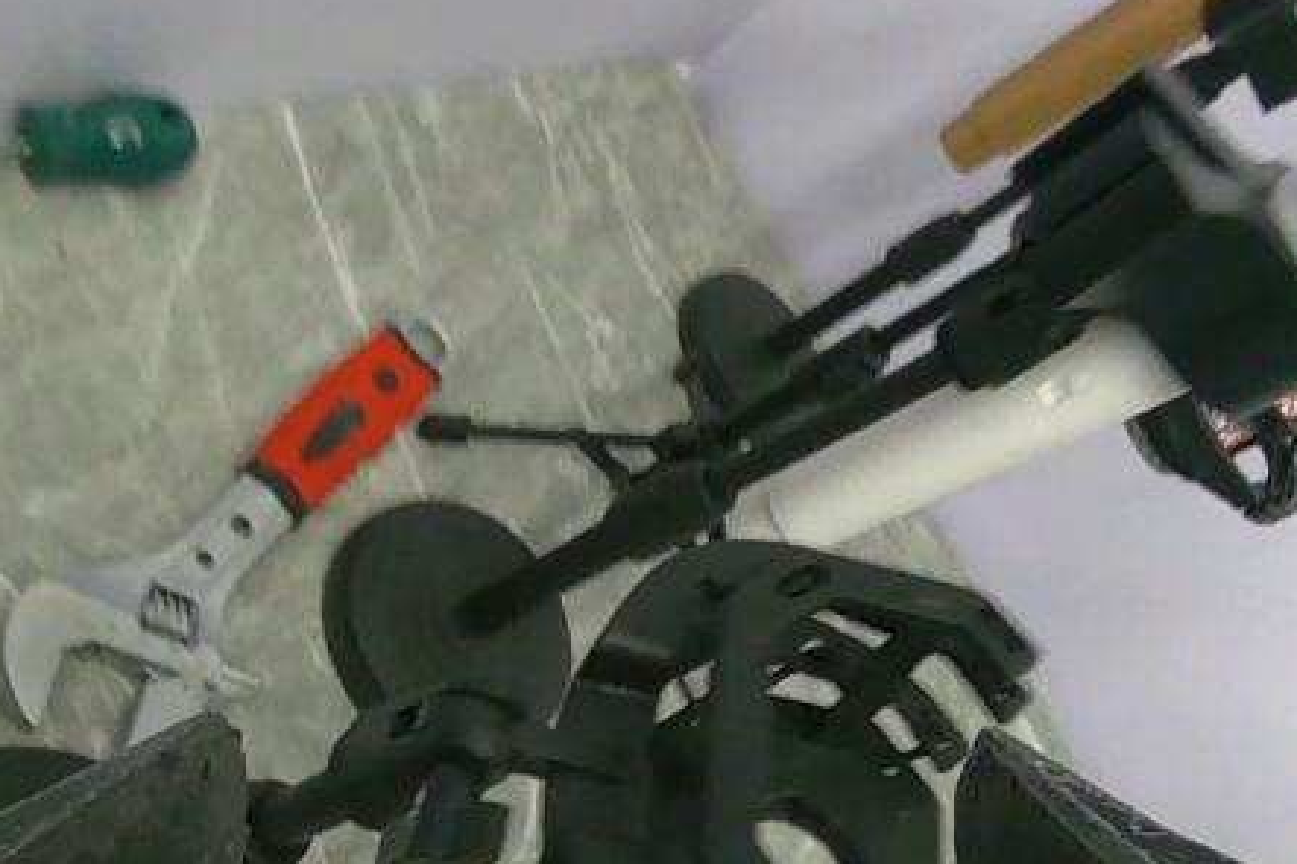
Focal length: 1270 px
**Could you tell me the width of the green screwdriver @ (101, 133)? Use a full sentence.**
From the image, the width of the green screwdriver @ (101, 133) is estimated at 0.032 meters.

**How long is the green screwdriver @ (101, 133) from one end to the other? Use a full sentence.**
The span of the green screwdriver @ (101, 133) along its longest direction is 0.061 meters.

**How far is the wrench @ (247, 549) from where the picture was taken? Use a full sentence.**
The wrench @ (247, 549) appears at a camera distance of 0.444 meters.

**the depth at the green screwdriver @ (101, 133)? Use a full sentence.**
In this image, the depth of the green screwdriver @ (101, 133) is roughly 0.441 meters.

